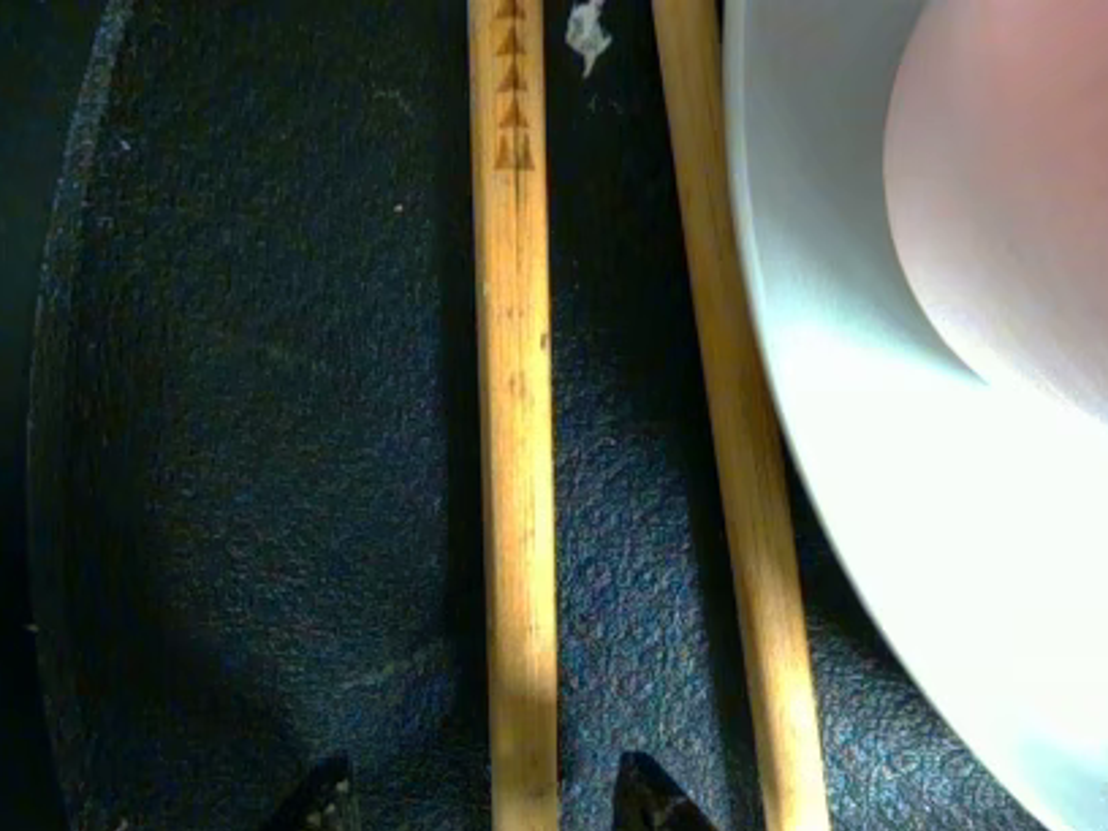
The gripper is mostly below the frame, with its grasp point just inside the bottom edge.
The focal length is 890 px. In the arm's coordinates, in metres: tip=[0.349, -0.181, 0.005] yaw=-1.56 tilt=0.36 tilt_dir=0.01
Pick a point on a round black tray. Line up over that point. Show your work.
Round black tray: pixel (218, 544)
Spot straight below the gripper: (485, 774)
Offset right in the image ≈ -0.032 m
Offset up in the image ≈ 0.025 m
Image right, in the arm's axes = (cos(yaw), sin(yaw)) = (cos(-1.56), sin(-1.56)) = (0.011, -1.000)
Image up, in the arm's axes = (-sin(yaw), cos(yaw)) = (1.000, 0.011)
Move = offset right · image right + offset up · image up = -0.032 · (0.011, -1.000) + 0.025 · (1.000, 0.011) = (0.025, 0.032) m
New position = tip + move = (0.349, -0.181) + (0.025, 0.032) = (0.374, -0.149) m
Distance to move = √(0.025² + 0.032²) = 0.041 m
Lined up before moving (within 0.02 m)? 0.041 ≥ 0.02, so no
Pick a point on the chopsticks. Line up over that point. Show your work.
Chopsticks: pixel (511, 408)
Spot straight below the gripper: (485, 774)
Offset right in the image ≈ 0.002 m
Offset up in the image ≈ 0.042 m
Image right, in the arm's axes = (cos(yaw), sin(yaw)) = (cos(-1.56), sin(-1.56)) = (0.011, -1.000)
Image up, in the arm's axes = (-sin(yaw), cos(yaw)) = (1.000, 0.011)
Move = offset right · image right + offset up · image up = 0.002 · (0.011, -1.000) + 0.042 · (1.000, 0.011) = (0.042, -0.002) m
New position = tip + move = (0.349, -0.181) + (0.042, -0.002) = (0.391, -0.183) m
Distance to move = √(0.042² + (-0.002)²) = 0.042 m
Lined up before moving (within 0.02 m)? 0.042 ≥ 0.02, so no
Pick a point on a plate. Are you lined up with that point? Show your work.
Plate: pixel (1036, 653)
Spot straight below the gripper: (485, 774)
Offset right in the image ≈ 0.062 m
Offset up in the image ≈ 0.015 m
Image right, in the arm's axes = (cos(yaw), sin(yaw)) = (cos(-1.56), sin(-1.56)) = (0.011, -1.000)
Image up, in the arm's axes = (-sin(yaw), cos(yaw)) = (1.000, 0.011)
Move = offset right · image right + offset up · image up = 0.062 · (0.011, -1.000) + 0.015 · (1.000, 0.011) = (0.016, -0.062) m
New position = tip + move = (0.349, -0.181) + (0.016, -0.062) = (0.365, -0.243) m
Distance to move = √(0.016² + (-0.062)²) = 0.064 m
Lined up (within 0.02 m)? 0.064 ≥ 0.02, so no
